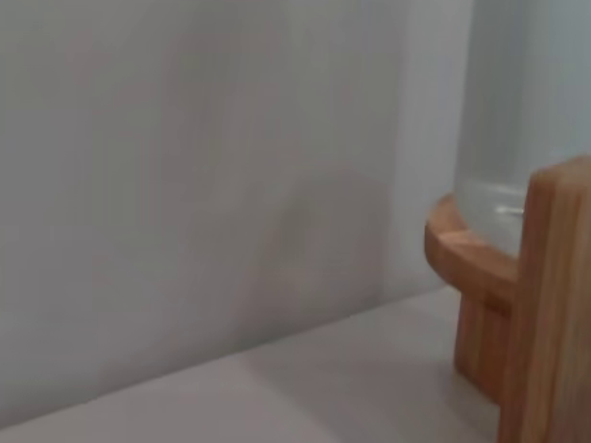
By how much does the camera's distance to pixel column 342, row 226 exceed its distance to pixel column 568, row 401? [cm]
22.7
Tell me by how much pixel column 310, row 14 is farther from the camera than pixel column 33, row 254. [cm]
5.5
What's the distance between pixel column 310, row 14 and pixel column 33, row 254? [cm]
17.2
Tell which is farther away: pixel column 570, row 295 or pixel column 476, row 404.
pixel column 476, row 404
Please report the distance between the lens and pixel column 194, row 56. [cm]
36.1
